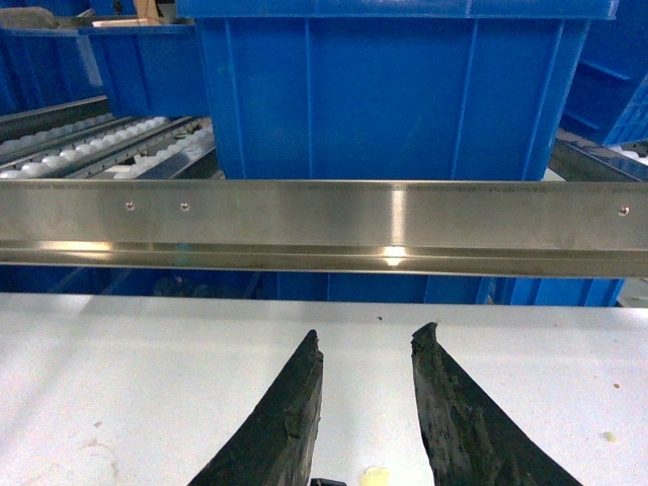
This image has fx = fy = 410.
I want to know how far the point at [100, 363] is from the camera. Around 43.2 centimeters.
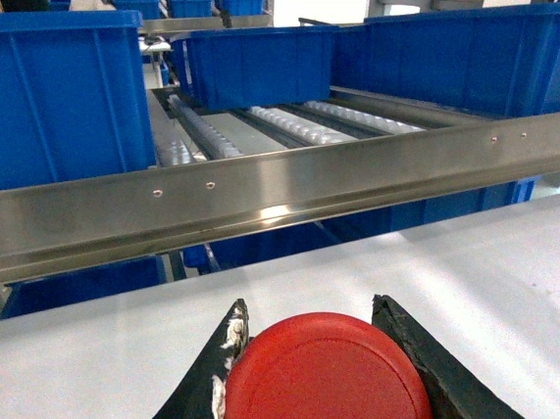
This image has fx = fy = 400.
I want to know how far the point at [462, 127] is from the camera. Around 54.6 centimeters.
